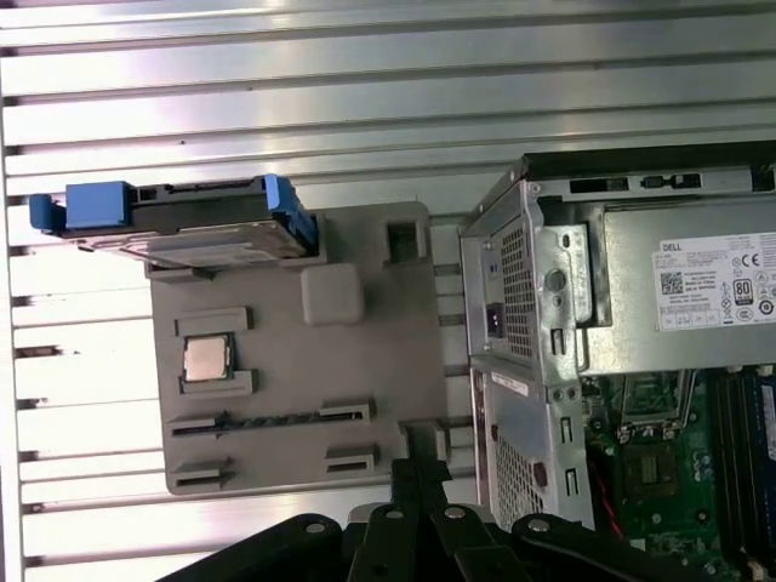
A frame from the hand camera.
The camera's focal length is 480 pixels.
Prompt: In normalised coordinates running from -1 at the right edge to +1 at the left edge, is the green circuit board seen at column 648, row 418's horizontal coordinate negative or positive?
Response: negative

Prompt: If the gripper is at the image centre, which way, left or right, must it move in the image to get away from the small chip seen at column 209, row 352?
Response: right

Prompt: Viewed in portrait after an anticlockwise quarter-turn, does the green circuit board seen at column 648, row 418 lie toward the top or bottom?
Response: top

